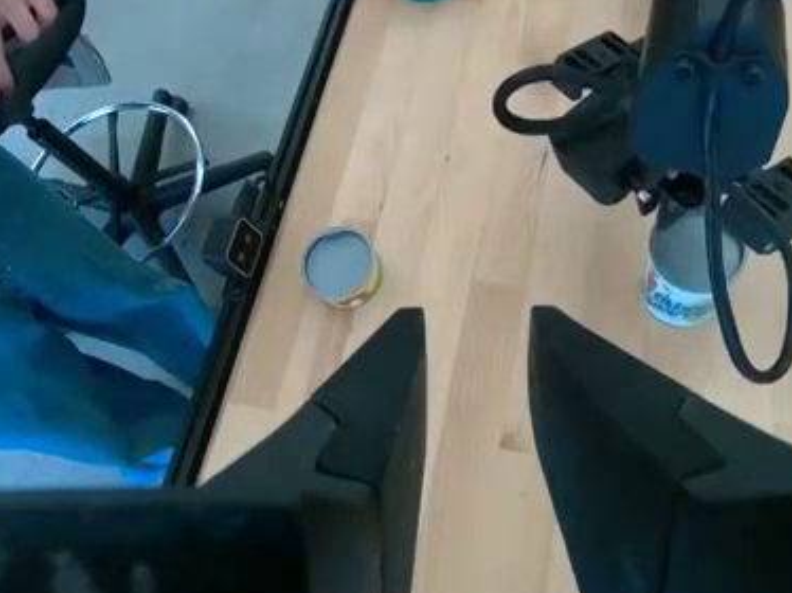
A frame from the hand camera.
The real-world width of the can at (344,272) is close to 6 cm.
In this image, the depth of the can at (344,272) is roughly 58 cm.
